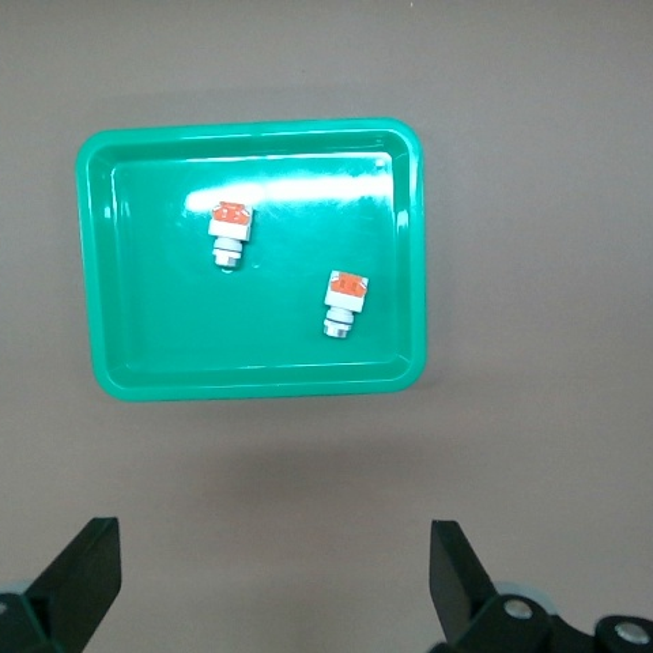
The gripper must shift which way to line up with the tray located at <184, 327>, left or right?
A) left
B) right
A
on the wrist cam picture how far up or down is the tray located at <184, 327> from where the fingers aim
A) 34 millimetres up
B) 34 millimetres down
A
What's the forward offset of the tray located at <184, 327> from the fingertips along the tool axis?
A) 387 millimetres
B) 216 millimetres
C) 1236 millimetres
D) 691 millimetres
A
